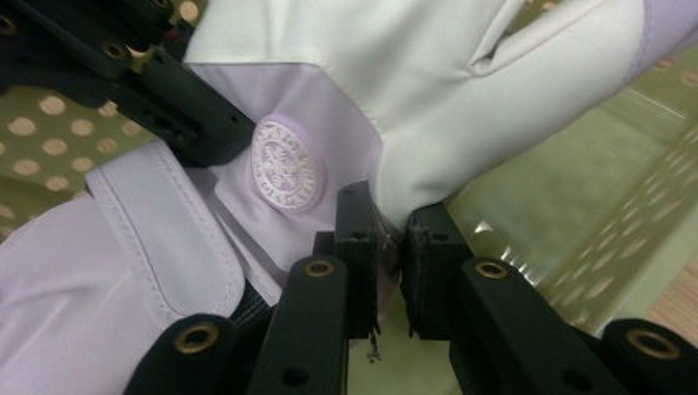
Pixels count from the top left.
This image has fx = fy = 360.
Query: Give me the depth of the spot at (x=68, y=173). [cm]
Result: 17.8 centimetres, roughly.
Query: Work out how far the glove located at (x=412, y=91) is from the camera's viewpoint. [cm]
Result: Approximately 8.7 centimetres.
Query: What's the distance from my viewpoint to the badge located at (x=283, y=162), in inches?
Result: 3.9 inches, roughly.
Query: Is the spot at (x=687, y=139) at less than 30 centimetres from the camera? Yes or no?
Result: yes
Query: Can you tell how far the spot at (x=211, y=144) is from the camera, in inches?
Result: Around 4.0 inches.
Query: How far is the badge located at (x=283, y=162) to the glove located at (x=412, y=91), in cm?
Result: 3.9 centimetres
